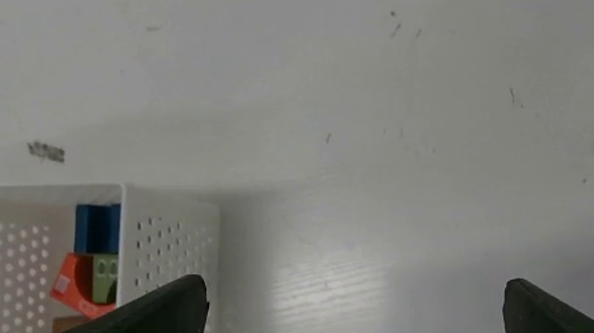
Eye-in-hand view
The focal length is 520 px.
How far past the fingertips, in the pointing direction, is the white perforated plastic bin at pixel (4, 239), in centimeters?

10.9 cm

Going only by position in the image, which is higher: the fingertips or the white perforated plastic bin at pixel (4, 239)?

The white perforated plastic bin at pixel (4, 239)

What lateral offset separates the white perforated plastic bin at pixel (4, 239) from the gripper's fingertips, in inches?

Left by 8.5 in

